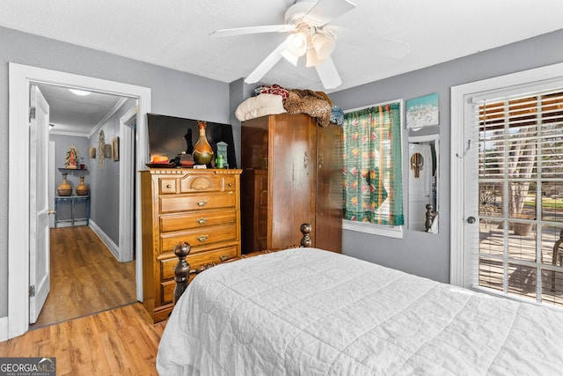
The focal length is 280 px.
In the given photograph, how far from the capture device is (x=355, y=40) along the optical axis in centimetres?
166

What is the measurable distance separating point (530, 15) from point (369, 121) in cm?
156

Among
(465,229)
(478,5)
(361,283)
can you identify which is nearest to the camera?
(361,283)

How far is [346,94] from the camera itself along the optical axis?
3572mm

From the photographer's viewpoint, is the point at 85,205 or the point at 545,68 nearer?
the point at 545,68

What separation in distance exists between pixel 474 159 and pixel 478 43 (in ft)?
3.17

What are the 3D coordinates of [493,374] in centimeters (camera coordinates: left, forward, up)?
(-60, 79, -52)

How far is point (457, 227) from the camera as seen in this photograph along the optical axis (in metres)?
2.64

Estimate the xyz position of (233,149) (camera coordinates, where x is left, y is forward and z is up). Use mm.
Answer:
(565, 3336, 456)

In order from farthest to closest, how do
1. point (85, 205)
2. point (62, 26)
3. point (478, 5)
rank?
1. point (85, 205)
2. point (62, 26)
3. point (478, 5)

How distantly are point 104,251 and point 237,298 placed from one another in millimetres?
4567

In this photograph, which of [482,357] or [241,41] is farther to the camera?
[241,41]

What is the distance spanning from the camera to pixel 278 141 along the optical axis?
2.91 m

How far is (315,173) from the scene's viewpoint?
327 cm

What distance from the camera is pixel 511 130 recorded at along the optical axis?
2346 mm

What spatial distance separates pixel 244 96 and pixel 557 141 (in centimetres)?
281

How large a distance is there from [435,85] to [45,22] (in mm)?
3323

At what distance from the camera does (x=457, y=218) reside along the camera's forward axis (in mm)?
2639

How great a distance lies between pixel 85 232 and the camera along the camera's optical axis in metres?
6.23

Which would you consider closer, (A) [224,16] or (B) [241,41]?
(A) [224,16]

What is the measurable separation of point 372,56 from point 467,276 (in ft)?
7.22

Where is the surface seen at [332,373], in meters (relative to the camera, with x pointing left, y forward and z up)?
(-0.15, 0.84, -0.55)

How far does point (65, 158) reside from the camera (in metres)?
7.00
